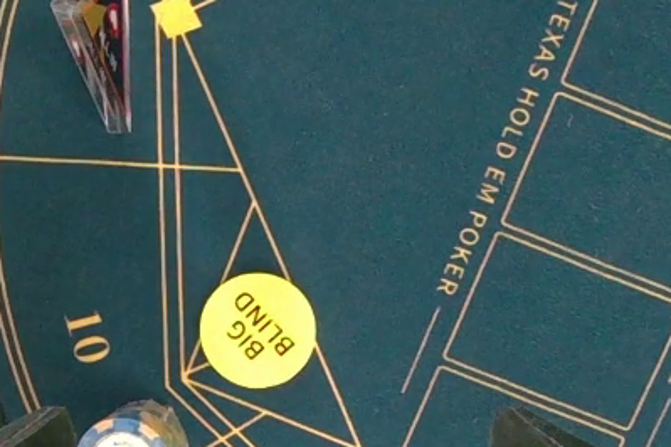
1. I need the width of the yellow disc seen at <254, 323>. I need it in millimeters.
50
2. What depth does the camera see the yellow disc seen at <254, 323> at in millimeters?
314
